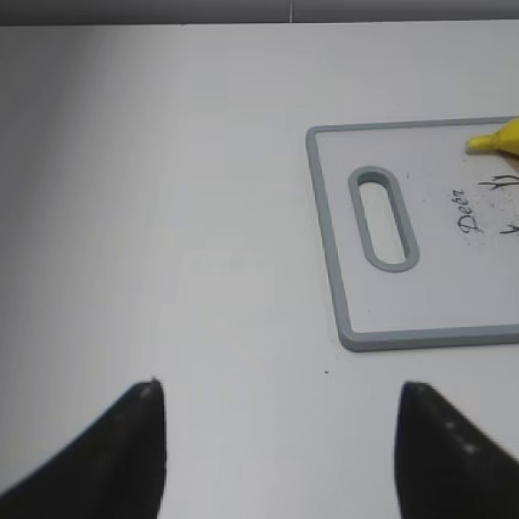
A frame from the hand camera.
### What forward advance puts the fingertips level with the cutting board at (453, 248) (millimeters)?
316 mm.

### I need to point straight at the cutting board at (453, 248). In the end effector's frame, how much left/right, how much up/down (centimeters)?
Right by 13.2 cm, down by 6.8 cm.

